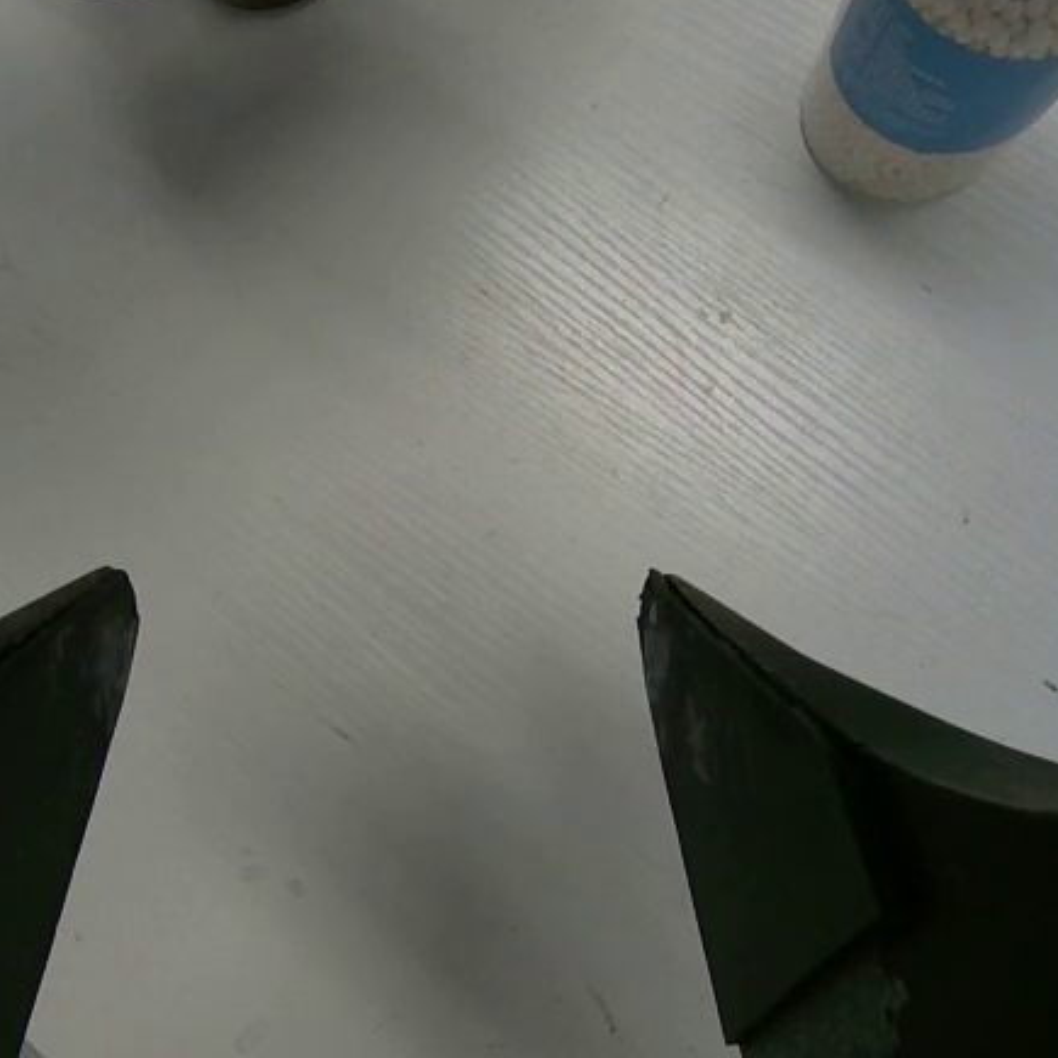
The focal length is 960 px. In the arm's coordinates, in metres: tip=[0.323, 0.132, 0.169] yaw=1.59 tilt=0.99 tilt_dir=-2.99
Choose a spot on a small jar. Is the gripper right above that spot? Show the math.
Small jar: pixel (986, 1)
Going straight down, the gripper lands at: (501, 586)
Offset right in the picture: about 0.107 m
Offset up in the picture: about 0.115 m
Picture right, in the arm's axes = (cos(yaw), sin(yaw)) = (cos(1.59), sin(1.59)) = (-0.019, 1.000)
Picture up, in the arm's axes = (-sin(yaw), cos(yaw)) = (-1.000, -0.019)
Move = offset right * picture right + offset up * picture up = 0.107 * (-0.019, 1.000) + 0.115 * (-1.000, -0.019) = (-0.117, 0.105) m
Goal = tip + move = (0.323, 0.132) + (-0.117, 0.105) = (0.206, 0.237) m
Distance to move = sqrt((-0.117)^2 + 0.105^2) = 0.157 m
Lined up (within 0.02 m)? 0.157 >= 0.02, so no
